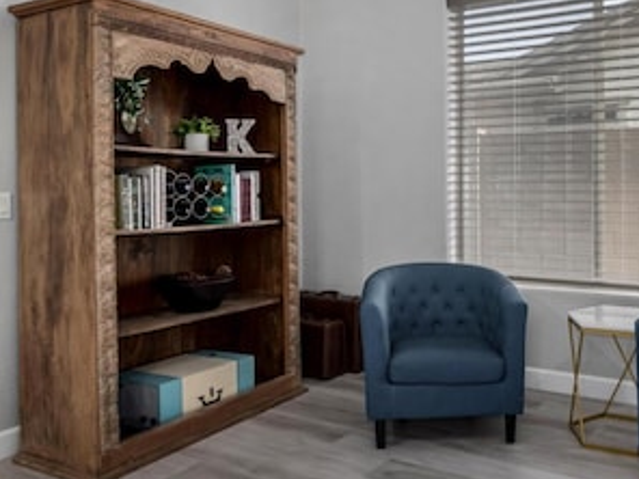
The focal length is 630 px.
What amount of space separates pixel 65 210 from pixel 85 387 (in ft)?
2.46

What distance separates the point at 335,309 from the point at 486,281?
1226 mm

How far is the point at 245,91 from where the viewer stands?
3947 mm

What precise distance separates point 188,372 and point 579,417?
1.97 m

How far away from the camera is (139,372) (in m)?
3.39

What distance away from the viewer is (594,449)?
280cm

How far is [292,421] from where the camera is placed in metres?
3.48

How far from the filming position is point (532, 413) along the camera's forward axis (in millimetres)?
3294

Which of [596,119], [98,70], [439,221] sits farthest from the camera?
[439,221]

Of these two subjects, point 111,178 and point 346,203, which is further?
point 346,203

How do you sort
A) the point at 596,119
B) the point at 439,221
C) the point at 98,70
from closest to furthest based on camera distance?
the point at 98,70, the point at 596,119, the point at 439,221

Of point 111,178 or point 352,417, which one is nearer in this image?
point 111,178

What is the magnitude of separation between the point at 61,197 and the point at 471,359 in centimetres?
195

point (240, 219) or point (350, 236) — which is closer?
point (240, 219)

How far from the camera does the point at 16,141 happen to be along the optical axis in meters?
3.19

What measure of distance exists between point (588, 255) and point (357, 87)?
191 cm

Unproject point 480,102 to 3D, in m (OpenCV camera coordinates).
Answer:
(1.02, -0.86, 3.78)

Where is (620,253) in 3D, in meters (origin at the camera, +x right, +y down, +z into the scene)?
(1.70, 0.09, 3.31)

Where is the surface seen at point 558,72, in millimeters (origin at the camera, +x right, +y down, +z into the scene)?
(1408, -987, 3448)

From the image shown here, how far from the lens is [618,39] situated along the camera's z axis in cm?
321

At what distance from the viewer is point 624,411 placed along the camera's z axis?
10.5 feet

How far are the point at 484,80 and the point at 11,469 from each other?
10.2 feet

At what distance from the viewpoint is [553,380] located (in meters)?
3.56
